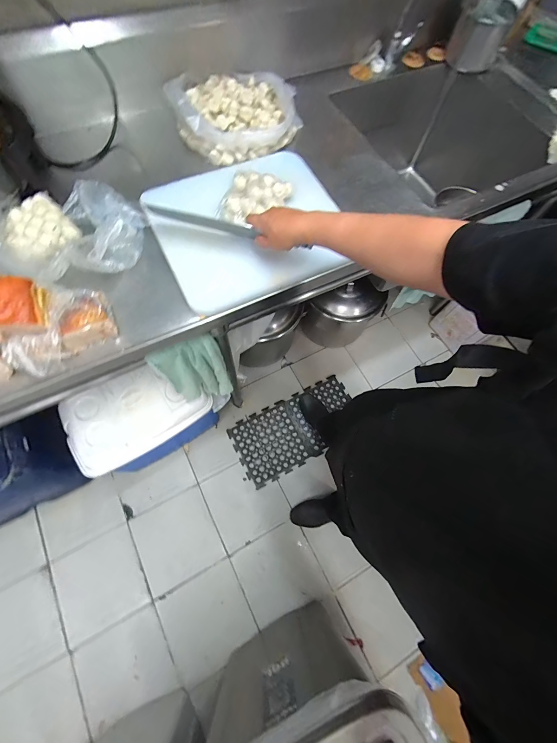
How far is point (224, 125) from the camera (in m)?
0.693
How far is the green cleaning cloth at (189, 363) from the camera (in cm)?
77.6
